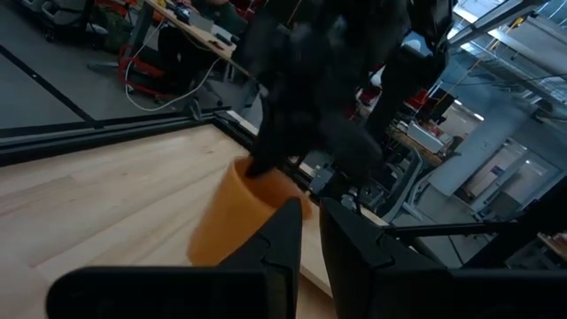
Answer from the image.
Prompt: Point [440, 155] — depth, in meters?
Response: 2.33m

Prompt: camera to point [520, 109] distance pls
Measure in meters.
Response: 4.21m

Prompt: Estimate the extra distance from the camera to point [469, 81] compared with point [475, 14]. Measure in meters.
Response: 0.71m

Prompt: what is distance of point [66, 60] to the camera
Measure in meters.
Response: 2.29m

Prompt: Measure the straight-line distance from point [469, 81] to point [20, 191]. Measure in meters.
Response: 5.22m

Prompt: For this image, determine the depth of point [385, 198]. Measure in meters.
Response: 2.04m

